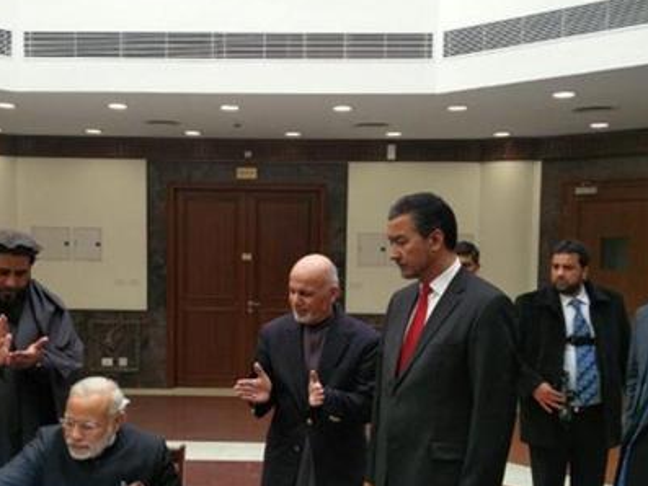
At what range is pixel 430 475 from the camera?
2.18 metres

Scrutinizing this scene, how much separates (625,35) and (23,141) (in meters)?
5.99

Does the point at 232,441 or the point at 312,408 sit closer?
the point at 312,408

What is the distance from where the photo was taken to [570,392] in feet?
11.9

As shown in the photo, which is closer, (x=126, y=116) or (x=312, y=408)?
(x=312, y=408)

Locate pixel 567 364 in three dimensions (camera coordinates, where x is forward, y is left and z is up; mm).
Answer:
(3676, -1141, -576)

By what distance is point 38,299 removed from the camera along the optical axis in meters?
2.94

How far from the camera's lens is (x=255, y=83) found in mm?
5579

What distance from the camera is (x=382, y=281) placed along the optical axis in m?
8.40

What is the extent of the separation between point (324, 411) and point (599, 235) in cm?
606

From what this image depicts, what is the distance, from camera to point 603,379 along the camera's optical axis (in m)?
3.63

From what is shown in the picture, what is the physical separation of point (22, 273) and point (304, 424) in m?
1.22

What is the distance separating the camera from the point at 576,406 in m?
3.62

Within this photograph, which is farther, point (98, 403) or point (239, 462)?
point (239, 462)

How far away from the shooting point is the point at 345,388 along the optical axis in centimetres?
258

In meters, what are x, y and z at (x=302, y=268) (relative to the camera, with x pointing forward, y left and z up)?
(2.55, 0.07, -0.09)

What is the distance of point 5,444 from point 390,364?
1.45 m

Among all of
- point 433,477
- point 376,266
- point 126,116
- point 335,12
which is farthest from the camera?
point 376,266

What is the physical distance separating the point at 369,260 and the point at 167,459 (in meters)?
6.14

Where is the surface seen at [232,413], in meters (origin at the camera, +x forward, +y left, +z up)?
(7.35, 0.89, -1.66)

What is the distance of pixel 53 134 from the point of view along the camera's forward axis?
7.97m

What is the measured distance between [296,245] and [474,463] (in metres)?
6.44

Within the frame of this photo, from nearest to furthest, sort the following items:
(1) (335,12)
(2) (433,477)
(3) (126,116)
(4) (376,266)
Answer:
(2) (433,477)
(1) (335,12)
(3) (126,116)
(4) (376,266)
